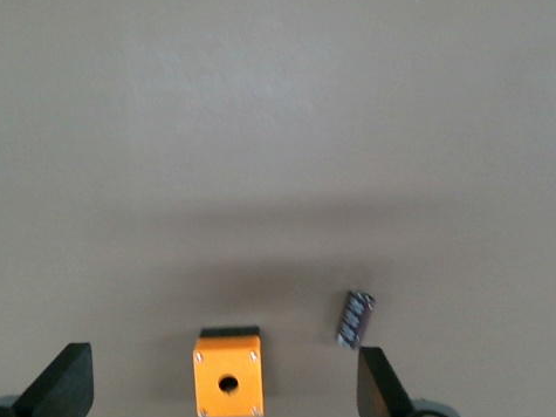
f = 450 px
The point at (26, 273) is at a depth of 530 mm.
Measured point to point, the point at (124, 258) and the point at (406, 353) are 361 mm apart.
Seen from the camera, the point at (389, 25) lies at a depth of 499 mm.
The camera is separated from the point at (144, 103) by 502 mm.
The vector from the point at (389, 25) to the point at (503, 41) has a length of 131 mm.
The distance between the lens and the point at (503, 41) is 507 mm.
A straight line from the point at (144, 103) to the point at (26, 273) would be 249 mm long.
